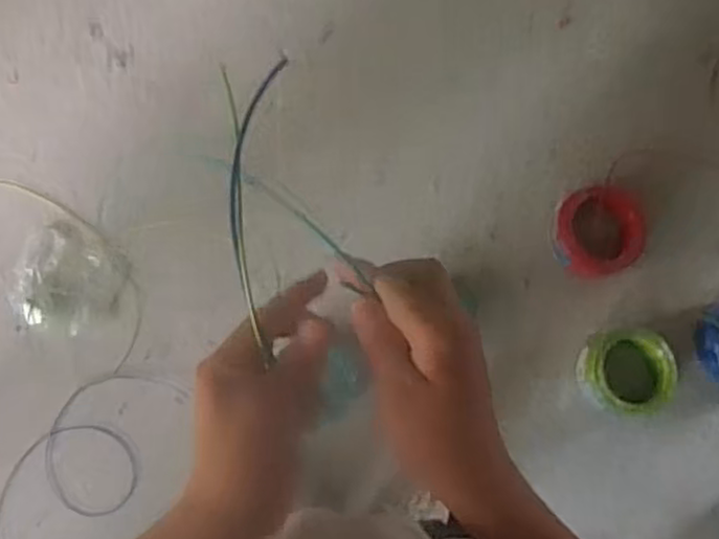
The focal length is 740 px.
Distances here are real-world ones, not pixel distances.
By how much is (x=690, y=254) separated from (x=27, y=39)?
150.7cm

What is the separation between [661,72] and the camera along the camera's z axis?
1.748m

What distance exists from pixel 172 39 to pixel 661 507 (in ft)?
4.846

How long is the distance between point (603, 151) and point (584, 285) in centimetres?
34.8

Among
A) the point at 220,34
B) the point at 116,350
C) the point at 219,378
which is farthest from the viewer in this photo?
the point at 220,34

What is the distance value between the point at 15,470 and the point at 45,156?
659 millimetres

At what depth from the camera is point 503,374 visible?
1652 millimetres

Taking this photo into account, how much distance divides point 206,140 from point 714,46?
45.52 inches

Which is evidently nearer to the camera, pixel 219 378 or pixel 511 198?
pixel 219 378

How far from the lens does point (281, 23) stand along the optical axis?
163.3cm

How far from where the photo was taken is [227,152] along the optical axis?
1.621 m

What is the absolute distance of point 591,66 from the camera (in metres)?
1.758

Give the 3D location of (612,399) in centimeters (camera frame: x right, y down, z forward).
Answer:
(52.5, 27.1, 156.6)

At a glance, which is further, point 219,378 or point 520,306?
point 520,306

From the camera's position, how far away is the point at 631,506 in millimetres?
1593

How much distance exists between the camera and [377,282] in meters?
0.430

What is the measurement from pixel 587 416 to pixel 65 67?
135.5 centimetres

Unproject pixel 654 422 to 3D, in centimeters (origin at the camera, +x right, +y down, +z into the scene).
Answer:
(61.2, 32.0, 157.1)

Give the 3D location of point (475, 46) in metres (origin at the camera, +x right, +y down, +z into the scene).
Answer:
(0.255, -0.493, 1.678)

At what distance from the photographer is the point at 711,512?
63.41 inches

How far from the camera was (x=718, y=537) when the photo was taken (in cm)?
160.9

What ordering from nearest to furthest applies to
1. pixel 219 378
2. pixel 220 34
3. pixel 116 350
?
pixel 219 378 < pixel 116 350 < pixel 220 34
